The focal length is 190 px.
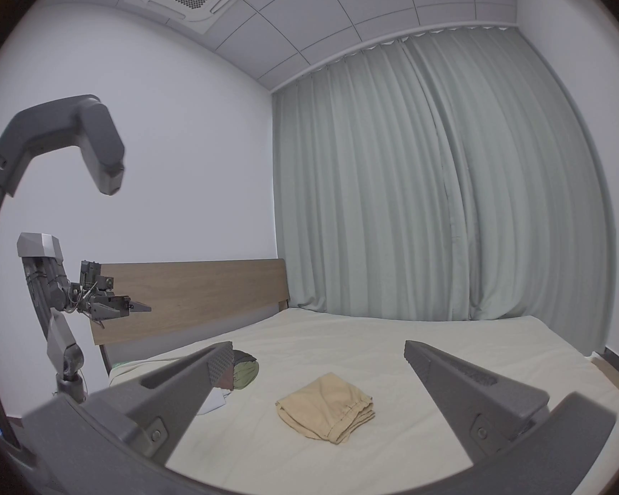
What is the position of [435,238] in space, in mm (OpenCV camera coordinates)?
(845, -64, 1095)

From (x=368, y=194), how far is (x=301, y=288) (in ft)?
3.206

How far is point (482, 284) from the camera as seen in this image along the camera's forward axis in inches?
35.27

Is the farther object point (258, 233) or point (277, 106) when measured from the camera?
point (277, 106)

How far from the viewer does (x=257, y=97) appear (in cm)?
170.6

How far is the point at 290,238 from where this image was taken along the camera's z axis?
170.0 centimetres

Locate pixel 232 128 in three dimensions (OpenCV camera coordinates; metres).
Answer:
(-0.704, -1.075, 1.445)

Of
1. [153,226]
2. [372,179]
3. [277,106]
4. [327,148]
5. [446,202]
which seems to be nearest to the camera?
[153,226]

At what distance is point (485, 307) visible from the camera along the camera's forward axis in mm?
861

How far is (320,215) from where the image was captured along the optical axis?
1.552m

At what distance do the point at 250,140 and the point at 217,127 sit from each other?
37.2 centimetres

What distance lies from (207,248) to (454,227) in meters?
1.655

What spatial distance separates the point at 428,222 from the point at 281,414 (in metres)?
1.293

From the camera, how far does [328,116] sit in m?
1.512

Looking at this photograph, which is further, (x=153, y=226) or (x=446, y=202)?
(x=446, y=202)

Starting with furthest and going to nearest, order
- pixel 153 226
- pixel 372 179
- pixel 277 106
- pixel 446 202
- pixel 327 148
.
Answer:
pixel 277 106, pixel 327 148, pixel 372 179, pixel 446 202, pixel 153 226

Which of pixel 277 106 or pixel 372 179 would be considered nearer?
pixel 372 179

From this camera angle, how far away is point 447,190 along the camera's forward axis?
1.001 metres

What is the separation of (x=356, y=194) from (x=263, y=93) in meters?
1.717

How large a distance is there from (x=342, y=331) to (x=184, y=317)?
3.196 feet

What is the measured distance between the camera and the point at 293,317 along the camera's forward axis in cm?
143.4

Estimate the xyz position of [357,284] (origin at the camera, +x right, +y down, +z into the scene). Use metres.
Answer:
(0.374, 0.286, 1.391)

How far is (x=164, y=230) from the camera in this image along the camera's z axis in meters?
0.967
